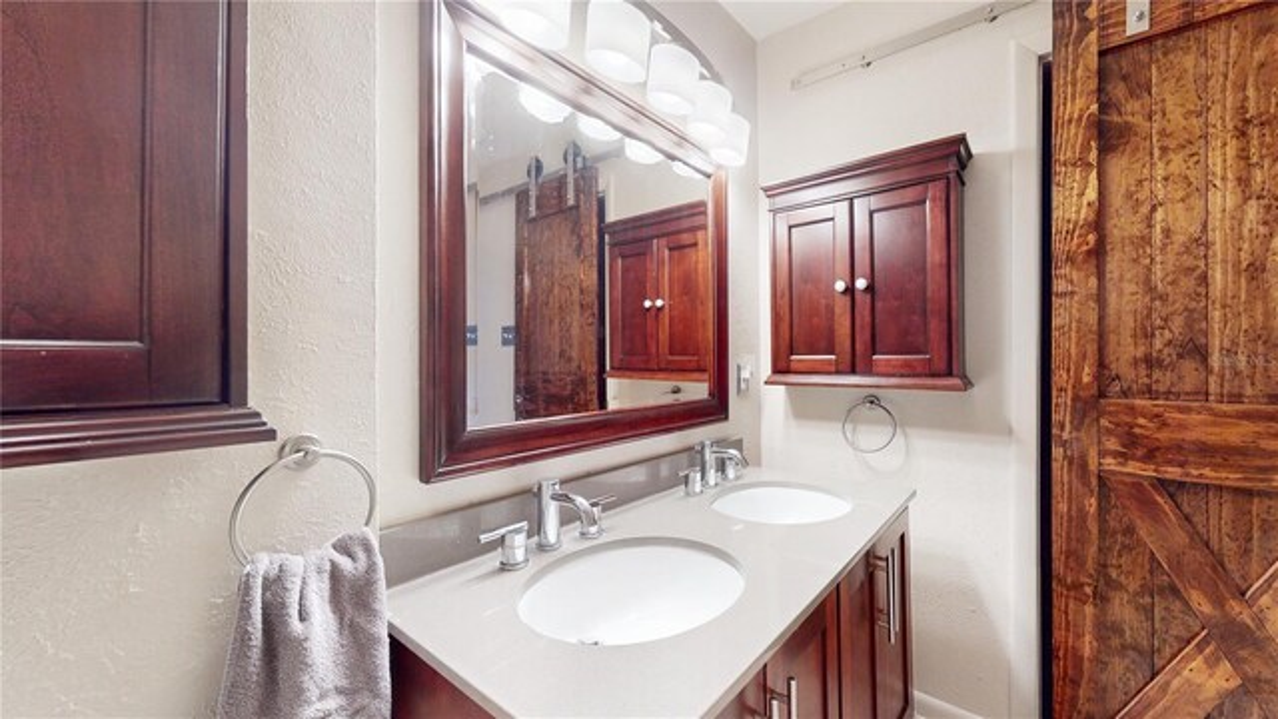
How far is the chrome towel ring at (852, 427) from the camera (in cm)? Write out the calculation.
Opposite edges: (850, 405), (888, 448)
Actual span: about 20.2 cm
Span in pixels = sqrt((888 - 850)^2 + (448 - 405)^2) = 57 px
Focal length: about 500 px
Distance from the camera = focal length * actual span / span in pixels = 500 * 20.2 / 57 = 177.2 cm
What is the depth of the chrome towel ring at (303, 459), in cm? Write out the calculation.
Opposite edges: (227, 526), (377, 484)
Actual span: about 22.4 cm
Span in pixels = sqrt((377 - 227)^2 + (526 - 484)^2) = 156 px
Distance from the camera = focal length * actual span / span in pixels = 500 * 22.4 / 156 = 71.8 cm
